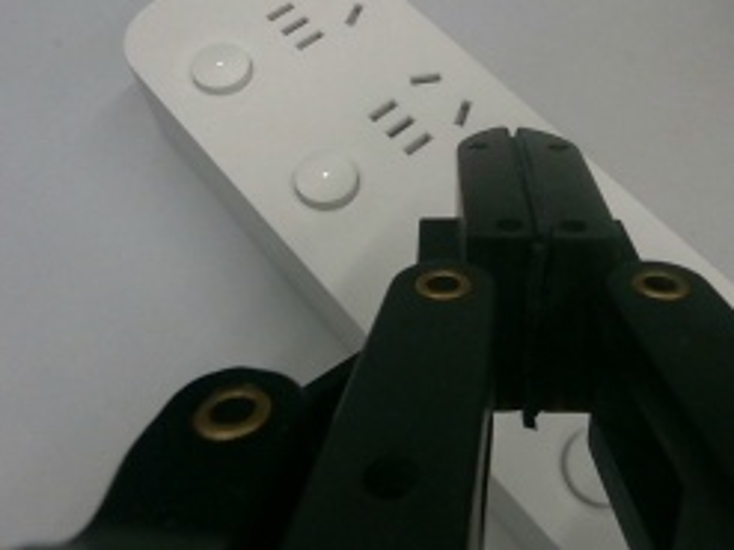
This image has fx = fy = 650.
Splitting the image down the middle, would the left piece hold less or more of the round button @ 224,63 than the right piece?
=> more
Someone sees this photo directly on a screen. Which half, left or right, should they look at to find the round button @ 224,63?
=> left
